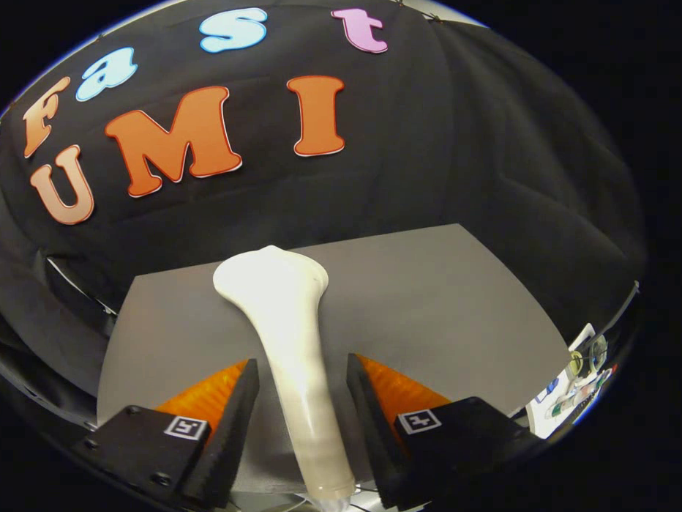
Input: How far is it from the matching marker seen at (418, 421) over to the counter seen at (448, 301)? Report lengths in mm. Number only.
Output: 188
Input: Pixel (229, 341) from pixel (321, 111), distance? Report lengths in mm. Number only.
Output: 739
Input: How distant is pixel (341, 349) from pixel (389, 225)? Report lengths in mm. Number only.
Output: 876
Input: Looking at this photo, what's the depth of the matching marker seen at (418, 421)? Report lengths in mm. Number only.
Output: 60
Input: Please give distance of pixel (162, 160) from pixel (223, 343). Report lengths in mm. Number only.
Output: 619
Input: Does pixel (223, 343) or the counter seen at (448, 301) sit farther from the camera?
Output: counter seen at (448, 301)
